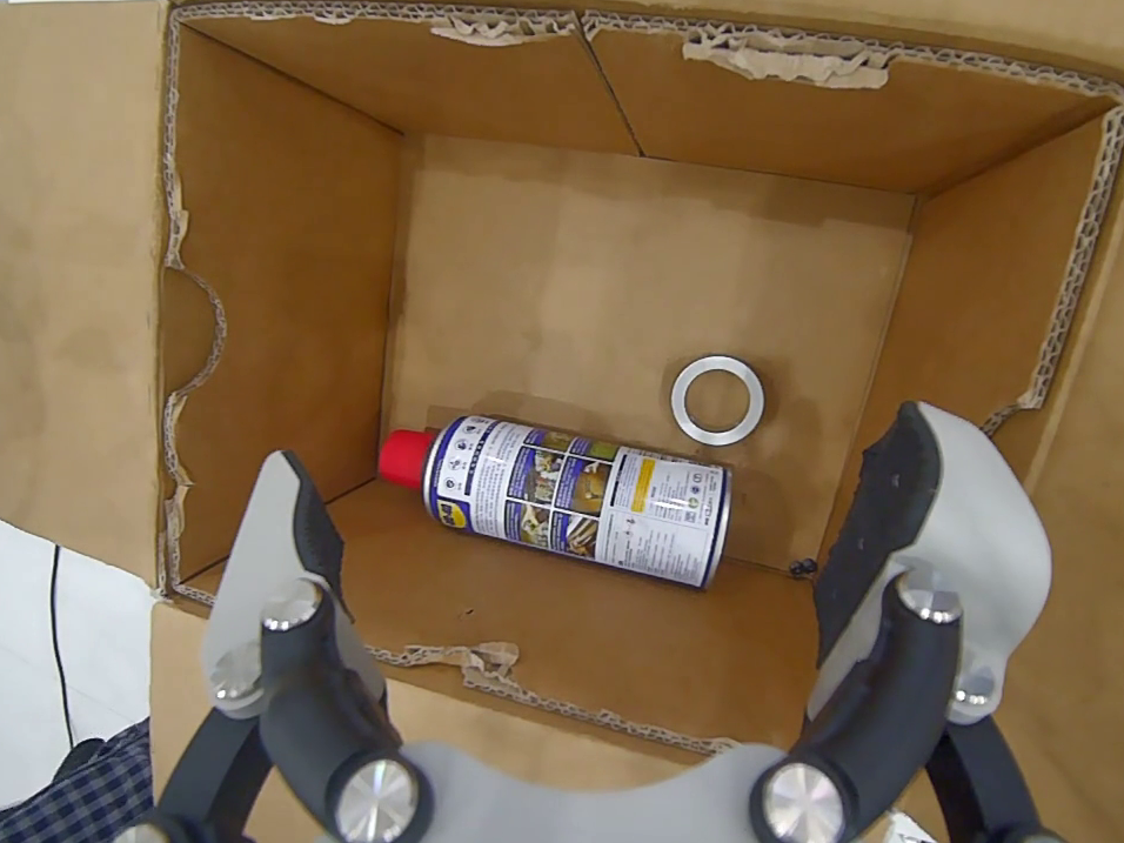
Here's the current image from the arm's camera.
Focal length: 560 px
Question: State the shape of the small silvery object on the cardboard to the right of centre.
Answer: A flat, round ring

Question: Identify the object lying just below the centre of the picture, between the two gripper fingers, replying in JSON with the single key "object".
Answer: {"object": "spray can"}

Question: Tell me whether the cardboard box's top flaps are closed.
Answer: No, they're open.

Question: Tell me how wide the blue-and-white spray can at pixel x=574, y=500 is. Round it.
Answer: About 0.06 meters across.

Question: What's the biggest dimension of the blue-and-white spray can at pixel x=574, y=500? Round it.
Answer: Around 0.19 meters long.

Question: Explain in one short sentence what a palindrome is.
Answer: A palindrome is a word or phrase that reads the same forwards and backwards.

